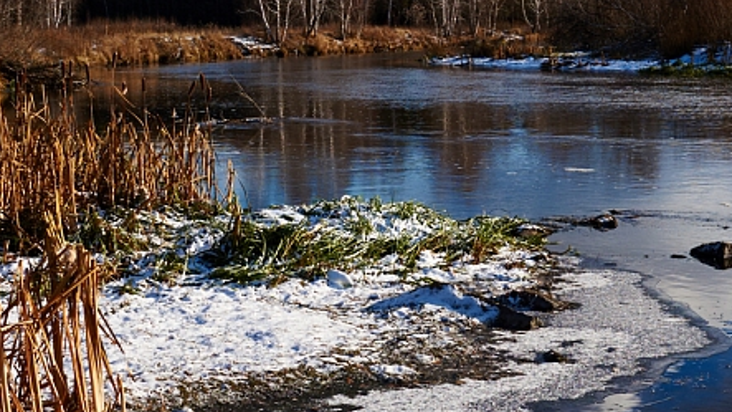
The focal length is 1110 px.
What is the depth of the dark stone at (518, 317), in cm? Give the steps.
Opposite edges: (496, 313), (538, 326)
True span ≈ 25.2 cm
Apparent span = sqrt((538 - 496)^2 + (326 - 313)^2) = 44 px
Depth = focal length * true span / apparent span = 1110 * 25.2 / 44 = 635.7 cm
